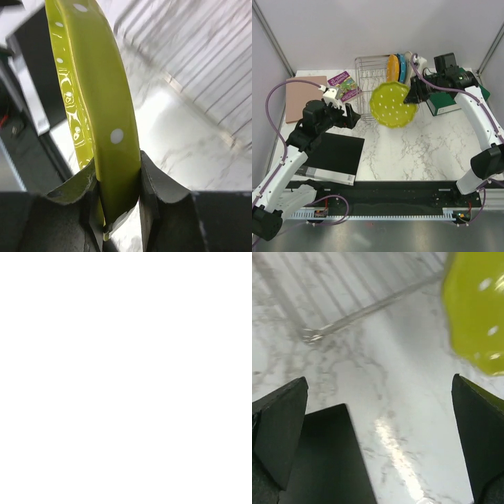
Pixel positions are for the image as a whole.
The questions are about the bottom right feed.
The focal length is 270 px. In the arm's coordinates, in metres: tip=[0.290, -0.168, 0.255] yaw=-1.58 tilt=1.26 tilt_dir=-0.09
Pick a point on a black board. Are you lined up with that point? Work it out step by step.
Black board: pixel (330, 460)
Spot straight below the gripper: (337, 426)
Gap right in the image ~ -0.008 m
Gap up in the image ~ -0.044 m
Image right, in the arm's axes = (cos(yaw), sin(yaw)) = (cos(-1.58), sin(-1.58)) = (-0.009, -1.000)
Image up, in the arm's axes = (-sin(yaw), cos(yaw)) = (1.000, -0.009)
Move = gap right * image right + gap up * image up = -0.008 * (-0.009, -1.000) + (-0.044) * (1.000, -0.009) = (-0.044, 0.008) m
New position = tip + move = (0.290, -0.168) + (-0.044, 0.008) = (0.246, -0.160) m
Distance to move = sqrt((-0.044)**2 + 0.008**2) = 0.045 m
Lined up (within 0.02 m)? 0.045 >= 0.02, so no
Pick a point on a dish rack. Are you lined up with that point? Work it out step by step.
Dish rack: pixel (358, 266)
Spot straight below the gripper: (337, 426)
Gap right in the image ~ 0.021 m
Gap up in the image ~ 0.262 m
Image right, in the arm's axes = (cos(yaw), sin(yaw)) = (cos(-1.58), sin(-1.58)) = (-0.009, -1.000)
Image up, in the arm's axes = (-sin(yaw), cos(yaw)) = (1.000, -0.009)
Move = gap right * image right + gap up * image up = 0.021 * (-0.009, -1.000) + 0.262 * (1.000, -0.009) = (0.262, -0.023) m
New position = tip + move = (0.290, -0.168) + (0.262, -0.023) = (0.552, -0.191) m
Distance to move = sqrt(0.262**2 + (-0.023)**2) = 0.263 m
Lined up (within 0.02 m)? 0.263 >= 0.02, so no
